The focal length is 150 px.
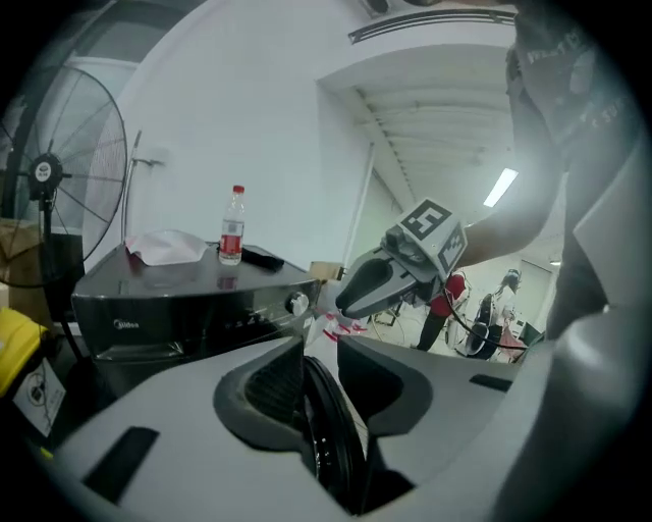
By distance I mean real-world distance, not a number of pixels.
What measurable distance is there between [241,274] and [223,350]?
0.609 feet

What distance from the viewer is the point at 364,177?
188.0 cm

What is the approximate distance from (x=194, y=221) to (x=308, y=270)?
1.109 m

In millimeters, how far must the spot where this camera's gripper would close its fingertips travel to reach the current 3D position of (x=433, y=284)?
136

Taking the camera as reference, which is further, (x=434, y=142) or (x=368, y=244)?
(x=368, y=244)

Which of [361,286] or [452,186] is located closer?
[361,286]

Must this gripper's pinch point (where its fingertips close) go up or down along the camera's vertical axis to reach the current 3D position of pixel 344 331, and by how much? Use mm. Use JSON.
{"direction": "down", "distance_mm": 451}

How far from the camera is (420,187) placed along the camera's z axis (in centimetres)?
294.3

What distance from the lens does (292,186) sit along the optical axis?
1.160 m

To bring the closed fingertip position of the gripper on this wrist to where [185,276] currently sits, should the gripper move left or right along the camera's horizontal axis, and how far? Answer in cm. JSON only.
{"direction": "left", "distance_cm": 30.5}

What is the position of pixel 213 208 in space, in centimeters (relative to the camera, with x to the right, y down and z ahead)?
(-67.9, -31.9, 79.0)

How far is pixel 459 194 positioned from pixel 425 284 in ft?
12.312

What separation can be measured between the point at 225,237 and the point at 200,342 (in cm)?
27.2

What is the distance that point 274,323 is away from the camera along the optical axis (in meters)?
0.377

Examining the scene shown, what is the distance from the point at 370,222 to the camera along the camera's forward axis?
272.1 cm

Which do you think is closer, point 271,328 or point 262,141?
point 271,328

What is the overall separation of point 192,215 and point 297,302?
0.846 metres

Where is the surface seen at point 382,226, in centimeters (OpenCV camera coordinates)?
(127.2, -74.9, 323.0)

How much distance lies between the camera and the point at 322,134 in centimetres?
118.0

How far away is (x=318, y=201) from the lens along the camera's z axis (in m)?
1.419

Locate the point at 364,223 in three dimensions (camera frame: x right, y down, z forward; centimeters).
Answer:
(67.5, -63.6, 255.4)

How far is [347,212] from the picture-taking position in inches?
72.50

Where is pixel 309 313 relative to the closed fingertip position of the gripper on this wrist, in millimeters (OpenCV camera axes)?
(-60, 123, 385)

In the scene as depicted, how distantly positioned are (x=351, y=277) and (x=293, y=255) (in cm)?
121.9

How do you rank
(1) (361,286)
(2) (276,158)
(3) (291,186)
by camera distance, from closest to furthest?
1. (1) (361,286)
2. (2) (276,158)
3. (3) (291,186)

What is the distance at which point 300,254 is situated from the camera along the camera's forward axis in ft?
4.765

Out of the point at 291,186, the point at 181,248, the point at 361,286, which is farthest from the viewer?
the point at 291,186
